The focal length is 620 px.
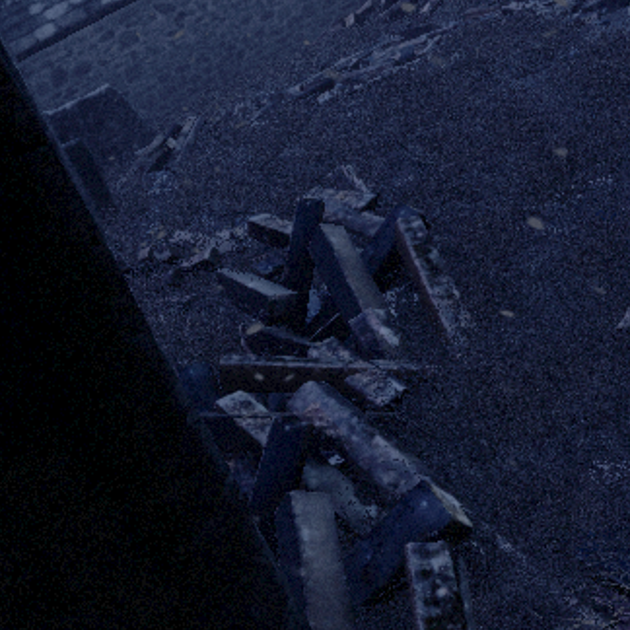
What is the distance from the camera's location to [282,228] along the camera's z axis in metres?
5.72

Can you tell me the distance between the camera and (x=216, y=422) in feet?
11.2

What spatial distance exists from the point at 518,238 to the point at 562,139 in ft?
4.96

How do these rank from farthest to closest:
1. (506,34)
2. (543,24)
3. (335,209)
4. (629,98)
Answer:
(506,34)
(543,24)
(629,98)
(335,209)

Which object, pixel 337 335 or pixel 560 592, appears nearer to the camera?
pixel 560 592

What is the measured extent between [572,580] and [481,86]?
6296mm

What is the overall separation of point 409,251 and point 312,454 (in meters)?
1.72

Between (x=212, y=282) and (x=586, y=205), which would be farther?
(x=212, y=282)

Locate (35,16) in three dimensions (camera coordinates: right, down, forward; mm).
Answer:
(-6070, -6279, 13752)

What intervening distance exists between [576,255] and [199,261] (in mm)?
3389

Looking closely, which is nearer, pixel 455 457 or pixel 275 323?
pixel 455 457

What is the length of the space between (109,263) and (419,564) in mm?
1673

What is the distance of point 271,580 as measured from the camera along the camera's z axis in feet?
5.56

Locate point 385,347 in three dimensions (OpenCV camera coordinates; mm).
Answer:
(399, 225, 3934)

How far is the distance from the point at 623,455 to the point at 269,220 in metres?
3.87

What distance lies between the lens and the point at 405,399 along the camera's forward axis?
11.2 ft

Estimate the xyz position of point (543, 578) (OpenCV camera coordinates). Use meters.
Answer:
(0.87, 1.03, 2.45)

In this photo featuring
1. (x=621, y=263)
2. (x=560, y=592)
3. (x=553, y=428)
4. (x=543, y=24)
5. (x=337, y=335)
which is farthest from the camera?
(x=543, y=24)

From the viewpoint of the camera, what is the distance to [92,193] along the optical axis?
8.82 metres

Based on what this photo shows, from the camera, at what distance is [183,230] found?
7.75 meters

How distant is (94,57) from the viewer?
46.8 feet

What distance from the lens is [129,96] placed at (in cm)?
1483

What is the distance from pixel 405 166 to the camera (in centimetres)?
679
